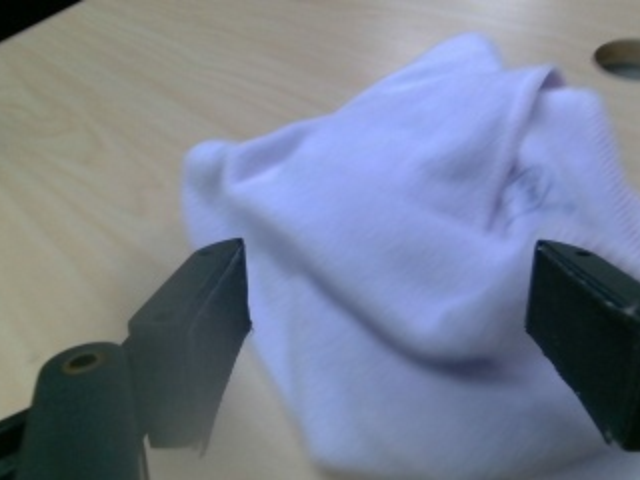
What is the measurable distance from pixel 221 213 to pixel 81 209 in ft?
0.391

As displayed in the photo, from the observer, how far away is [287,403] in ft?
0.590

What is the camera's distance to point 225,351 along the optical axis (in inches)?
3.31

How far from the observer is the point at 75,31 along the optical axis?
46.9cm

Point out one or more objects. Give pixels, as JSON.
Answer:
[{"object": "bunched fabric", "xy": [407, 271]}]

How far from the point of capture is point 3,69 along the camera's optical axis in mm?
446

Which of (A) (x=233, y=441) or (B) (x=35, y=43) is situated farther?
(B) (x=35, y=43)

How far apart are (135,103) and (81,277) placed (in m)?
0.167

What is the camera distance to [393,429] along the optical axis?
0.155 metres

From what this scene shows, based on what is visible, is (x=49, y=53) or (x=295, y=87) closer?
(x=295, y=87)

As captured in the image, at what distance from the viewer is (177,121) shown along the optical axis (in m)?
0.327

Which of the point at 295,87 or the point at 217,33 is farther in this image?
the point at 217,33

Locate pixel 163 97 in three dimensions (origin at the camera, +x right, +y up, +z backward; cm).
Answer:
(-12.3, 11.3, -35.2)

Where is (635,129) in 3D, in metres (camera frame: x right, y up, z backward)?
(0.178, 0.063, -0.233)

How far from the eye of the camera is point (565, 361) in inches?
3.17

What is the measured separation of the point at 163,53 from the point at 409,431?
0.382 meters

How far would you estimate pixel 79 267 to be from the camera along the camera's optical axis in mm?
255

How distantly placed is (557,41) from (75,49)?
436 millimetres
